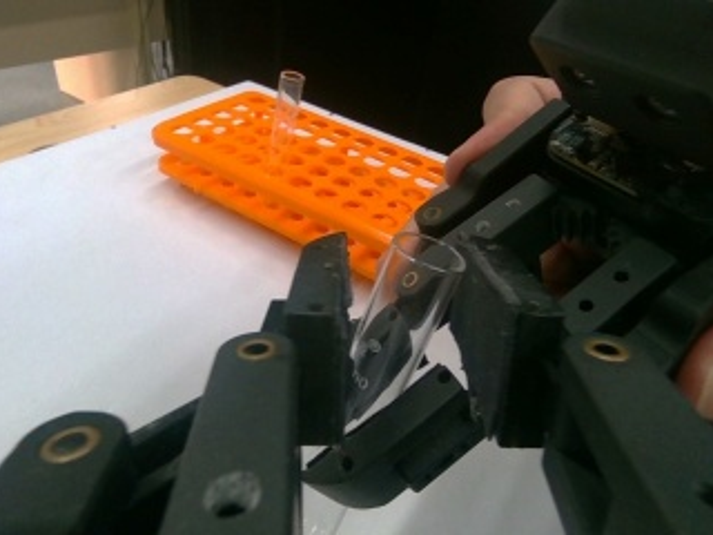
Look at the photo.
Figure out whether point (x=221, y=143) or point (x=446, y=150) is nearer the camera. Point (x=221, y=143), it seems.
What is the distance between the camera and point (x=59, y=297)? It's roughly 11.1 inches from the lens.
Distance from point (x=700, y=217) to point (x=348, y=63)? They're about 49.3 inches apart.
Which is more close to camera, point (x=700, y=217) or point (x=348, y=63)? It's point (x=700, y=217).
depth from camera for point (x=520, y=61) Around 38.9 inches.
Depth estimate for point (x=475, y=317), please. About 4.0 inches from the camera.
